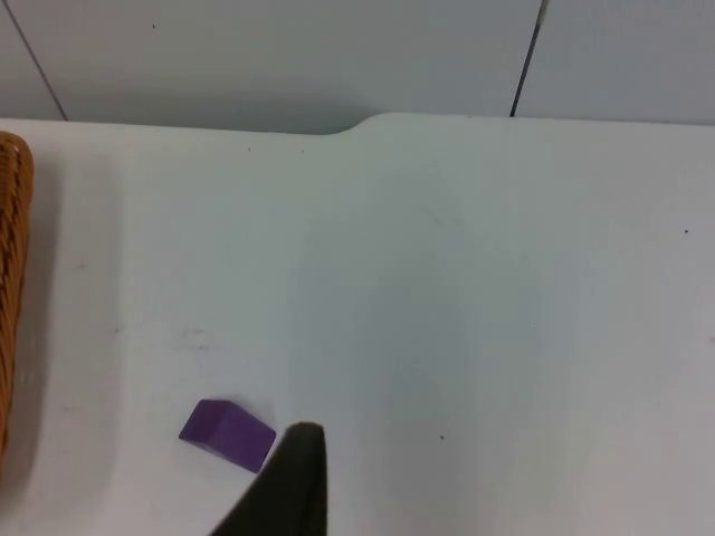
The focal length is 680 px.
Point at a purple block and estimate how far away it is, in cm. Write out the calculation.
Position in the image: (219, 427)
Edges: (218, 455), (240, 408)
Apparent size = sqrt((240 - 218)**2 + (455 - 408)**2) = 52 px
True size ~ 3.1 cm
Distance from the camera = focal length * true size / apparent size = 680 * 3.1 / 52 = 40.5 cm
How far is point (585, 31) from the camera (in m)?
0.499
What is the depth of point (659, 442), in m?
0.446
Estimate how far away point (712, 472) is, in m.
0.437
